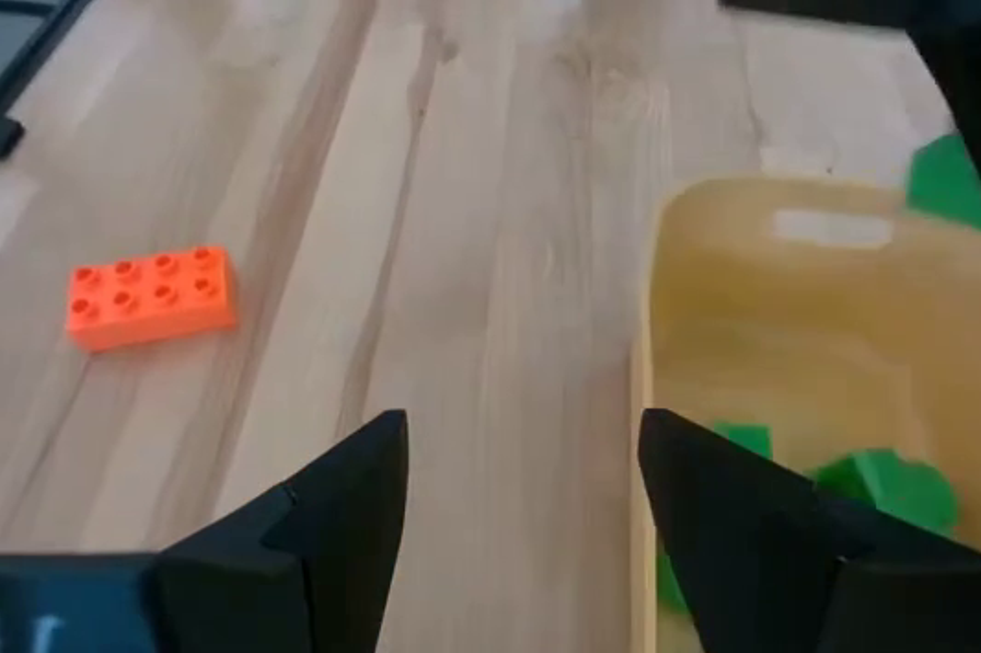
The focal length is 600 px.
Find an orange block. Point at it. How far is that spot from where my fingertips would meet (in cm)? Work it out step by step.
Where the fingertips would meet: pixel (523, 432), depth ≈ 10.9 cm
Orange block: pixel (151, 297), depth ≈ 23.5 cm
Forward = object depth - fingertip depth = 23.5 - 10.9 = 12.6 cm
Right of the fingertips ≈ -13.6 cm
Down from the fingertips ≈ -3.2 cm
Straight-line distance = sqrt(forward^2 + right^2 + down^2) = sqrt(12.6^2 + (-13.6)^2 + (-3.2)^2) = 18.8 cm
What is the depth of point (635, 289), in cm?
26.7
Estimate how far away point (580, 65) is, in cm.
35.0
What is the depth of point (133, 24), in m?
0.36
